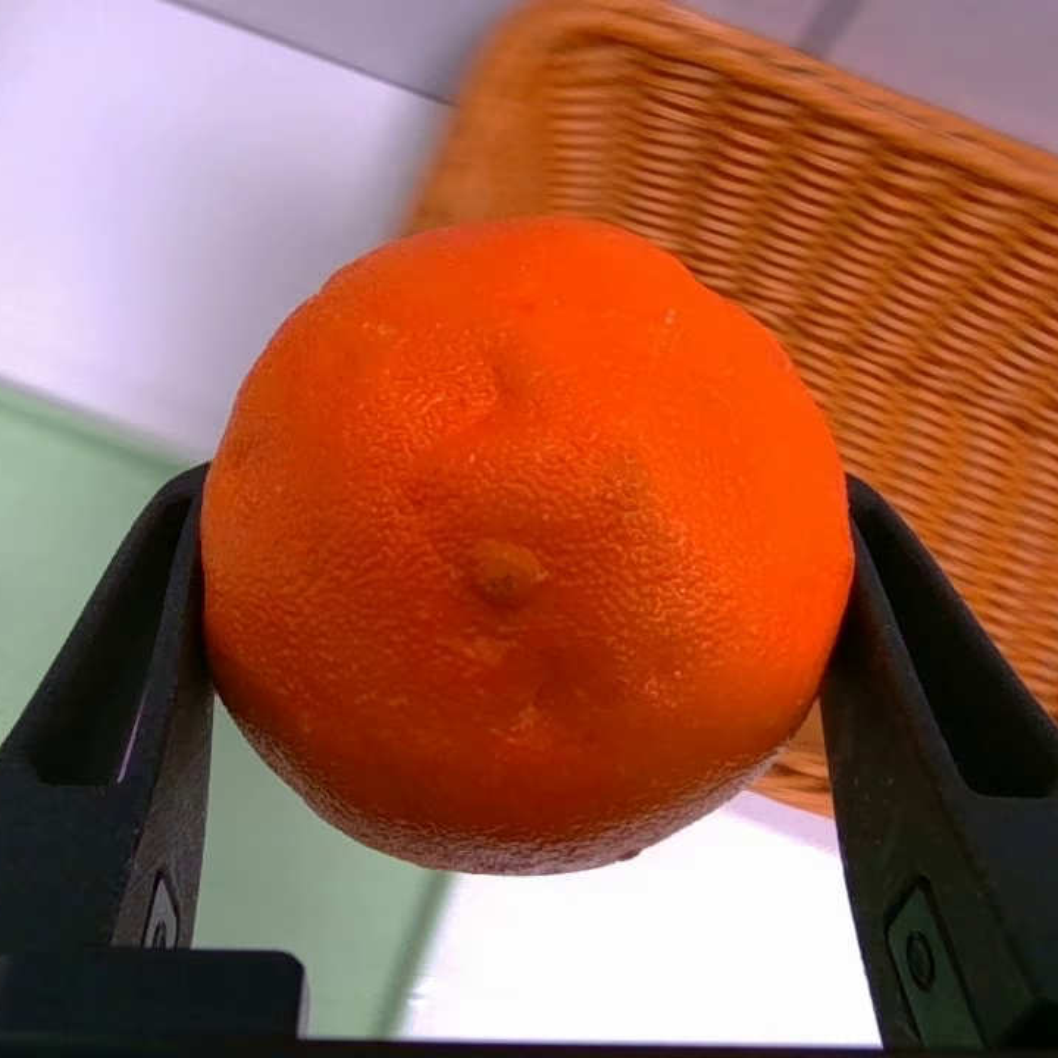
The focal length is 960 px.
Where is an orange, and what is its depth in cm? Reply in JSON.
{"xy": [526, 531], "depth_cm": 8.1}
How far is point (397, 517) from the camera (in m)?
0.083
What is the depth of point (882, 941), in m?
0.087
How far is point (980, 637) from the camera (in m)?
0.092
